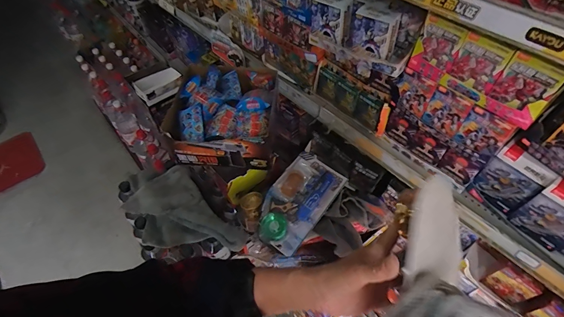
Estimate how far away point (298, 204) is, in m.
0.683
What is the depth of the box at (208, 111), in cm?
75.0
